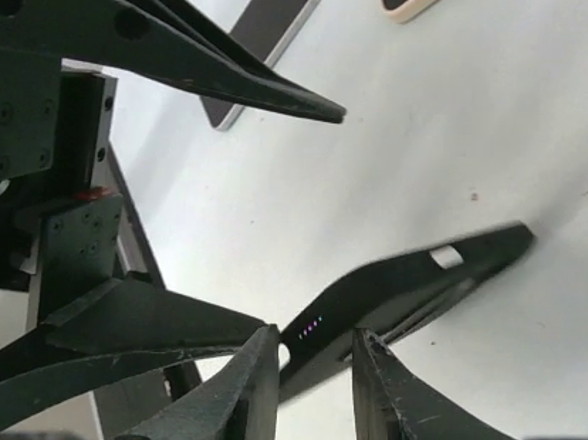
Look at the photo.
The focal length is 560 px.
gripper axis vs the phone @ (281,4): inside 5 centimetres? no
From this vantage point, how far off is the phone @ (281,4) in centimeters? 43.1 centimetres
